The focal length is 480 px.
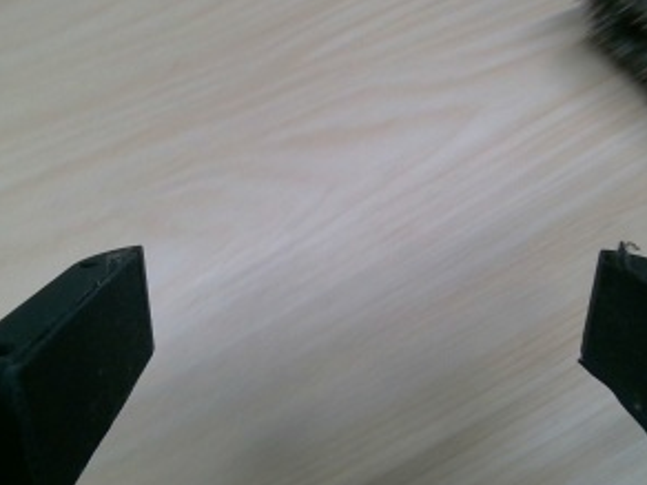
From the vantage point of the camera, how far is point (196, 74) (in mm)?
191

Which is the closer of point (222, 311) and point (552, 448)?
point (552, 448)

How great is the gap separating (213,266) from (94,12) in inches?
5.81

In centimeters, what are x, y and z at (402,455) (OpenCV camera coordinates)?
(2.0, 5.4, 12.0)

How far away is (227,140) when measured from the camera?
0.174 m

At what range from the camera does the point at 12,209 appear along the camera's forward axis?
167 millimetres

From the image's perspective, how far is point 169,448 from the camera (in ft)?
0.413

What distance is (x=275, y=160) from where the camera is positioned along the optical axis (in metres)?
0.167

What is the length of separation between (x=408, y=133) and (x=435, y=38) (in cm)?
5.0

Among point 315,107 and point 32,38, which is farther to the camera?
point 32,38

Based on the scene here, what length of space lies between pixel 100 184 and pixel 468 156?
5.03 inches

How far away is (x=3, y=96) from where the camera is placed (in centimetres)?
19.5

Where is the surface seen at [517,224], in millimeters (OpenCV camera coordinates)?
(60, -5, 148)

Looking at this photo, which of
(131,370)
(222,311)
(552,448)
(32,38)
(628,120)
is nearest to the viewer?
(131,370)

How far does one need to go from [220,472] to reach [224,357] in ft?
0.097

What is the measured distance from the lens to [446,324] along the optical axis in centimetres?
13.5

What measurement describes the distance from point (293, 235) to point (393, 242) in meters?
0.031

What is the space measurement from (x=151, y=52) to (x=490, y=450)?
191 millimetres

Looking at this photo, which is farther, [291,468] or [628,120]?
[628,120]

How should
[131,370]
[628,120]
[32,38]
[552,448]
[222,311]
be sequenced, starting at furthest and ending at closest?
1. [32,38]
2. [628,120]
3. [222,311]
4. [552,448]
5. [131,370]

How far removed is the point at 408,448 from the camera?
0.397ft

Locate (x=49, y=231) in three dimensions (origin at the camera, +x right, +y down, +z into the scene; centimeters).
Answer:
(-9.2, -0.4, 16.1)

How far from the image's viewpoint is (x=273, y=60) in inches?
7.51
